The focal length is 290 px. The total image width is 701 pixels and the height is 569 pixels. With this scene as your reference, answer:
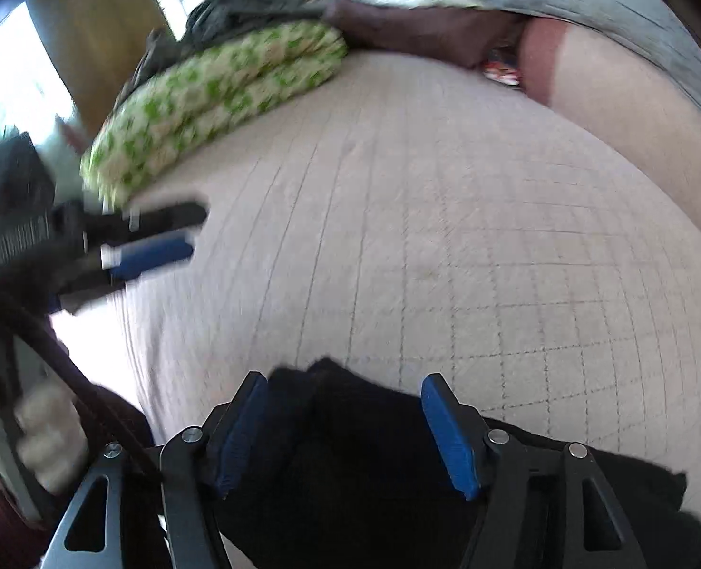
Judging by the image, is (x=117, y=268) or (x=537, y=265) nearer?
(x=117, y=268)

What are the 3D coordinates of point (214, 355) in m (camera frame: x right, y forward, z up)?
(-0.088, 0.172, -0.045)

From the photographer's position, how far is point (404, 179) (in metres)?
0.239

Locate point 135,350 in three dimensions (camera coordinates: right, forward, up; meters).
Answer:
(-0.171, 0.184, -0.050)

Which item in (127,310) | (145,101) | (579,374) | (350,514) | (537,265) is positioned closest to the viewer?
(350,514)

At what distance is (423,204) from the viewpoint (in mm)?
220

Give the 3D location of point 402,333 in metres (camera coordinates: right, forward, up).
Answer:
(0.030, 0.165, -0.028)

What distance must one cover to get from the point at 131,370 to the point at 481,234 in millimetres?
285

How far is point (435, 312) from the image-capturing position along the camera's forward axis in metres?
0.169

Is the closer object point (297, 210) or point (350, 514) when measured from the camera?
point (350, 514)

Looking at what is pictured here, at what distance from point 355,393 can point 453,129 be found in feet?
0.956

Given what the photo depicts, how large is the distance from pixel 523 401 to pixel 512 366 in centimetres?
2.2

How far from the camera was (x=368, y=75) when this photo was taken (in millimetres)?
406

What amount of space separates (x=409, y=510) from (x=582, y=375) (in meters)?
0.126

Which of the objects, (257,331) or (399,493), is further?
(257,331)

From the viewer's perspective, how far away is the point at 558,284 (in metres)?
0.166

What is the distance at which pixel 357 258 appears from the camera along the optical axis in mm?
199

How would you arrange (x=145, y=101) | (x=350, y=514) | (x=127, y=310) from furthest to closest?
(x=145, y=101)
(x=127, y=310)
(x=350, y=514)

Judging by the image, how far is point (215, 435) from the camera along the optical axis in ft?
0.225

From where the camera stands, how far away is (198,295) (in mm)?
201

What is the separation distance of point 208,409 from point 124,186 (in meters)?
0.353

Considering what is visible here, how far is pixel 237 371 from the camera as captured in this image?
163 millimetres

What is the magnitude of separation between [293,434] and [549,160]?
0.336m
